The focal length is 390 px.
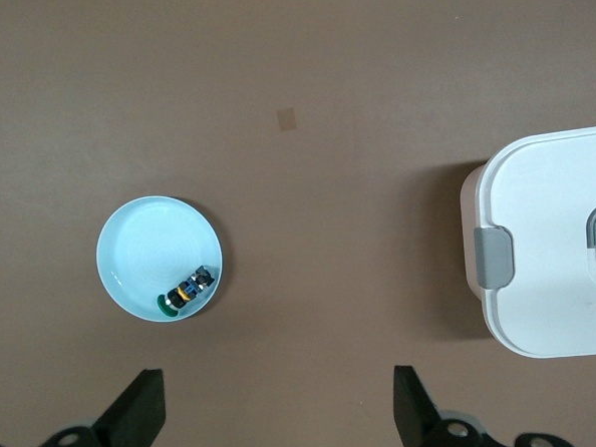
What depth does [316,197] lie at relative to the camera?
1.815ft

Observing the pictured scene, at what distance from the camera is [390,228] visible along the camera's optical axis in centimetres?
55.0

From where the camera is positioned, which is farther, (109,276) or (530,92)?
(109,276)

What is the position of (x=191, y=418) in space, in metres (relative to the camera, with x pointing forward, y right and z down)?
(0.605, -0.167, 0.306)

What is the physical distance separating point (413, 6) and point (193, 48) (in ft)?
1.004

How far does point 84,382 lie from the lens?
612 millimetres

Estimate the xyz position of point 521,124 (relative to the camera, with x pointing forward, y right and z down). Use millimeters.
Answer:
(521, 304, -135)

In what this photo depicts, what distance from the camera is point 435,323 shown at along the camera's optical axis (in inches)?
22.00

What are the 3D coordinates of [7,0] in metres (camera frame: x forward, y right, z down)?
(0.557, -0.407, -0.313)

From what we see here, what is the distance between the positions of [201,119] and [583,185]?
47.3 cm

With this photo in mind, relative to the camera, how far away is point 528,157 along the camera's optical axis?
0.390m

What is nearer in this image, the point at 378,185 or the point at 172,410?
the point at 378,185

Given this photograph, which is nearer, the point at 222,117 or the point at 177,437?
the point at 222,117

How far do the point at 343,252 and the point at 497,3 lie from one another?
0.391 metres

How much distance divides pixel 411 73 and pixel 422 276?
0.282 metres

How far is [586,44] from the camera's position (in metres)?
0.505

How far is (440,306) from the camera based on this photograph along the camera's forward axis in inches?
21.88

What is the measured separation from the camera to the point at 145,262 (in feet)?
1.906

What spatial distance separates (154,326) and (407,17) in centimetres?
57.3

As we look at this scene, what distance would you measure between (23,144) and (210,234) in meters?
0.308

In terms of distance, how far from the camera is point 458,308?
554mm
